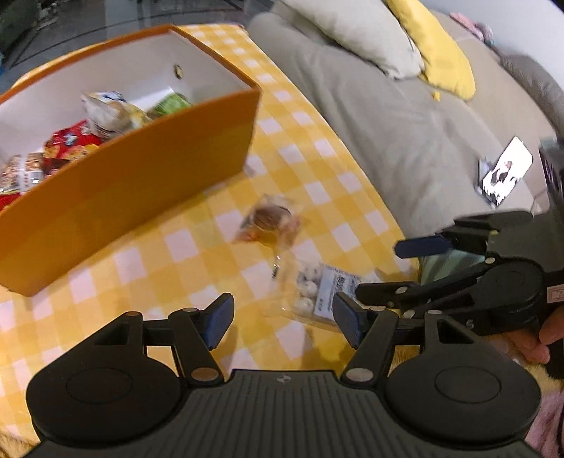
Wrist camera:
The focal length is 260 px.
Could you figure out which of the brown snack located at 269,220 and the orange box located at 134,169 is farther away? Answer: brown snack
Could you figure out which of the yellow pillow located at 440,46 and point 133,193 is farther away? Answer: yellow pillow located at 440,46
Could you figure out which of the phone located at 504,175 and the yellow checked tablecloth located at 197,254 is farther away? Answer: phone
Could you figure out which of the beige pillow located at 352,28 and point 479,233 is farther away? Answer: beige pillow located at 352,28
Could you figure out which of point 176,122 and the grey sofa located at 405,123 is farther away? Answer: grey sofa located at 405,123
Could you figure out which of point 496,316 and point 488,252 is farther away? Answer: point 488,252
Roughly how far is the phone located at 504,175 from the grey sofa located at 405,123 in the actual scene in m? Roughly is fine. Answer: 0.25
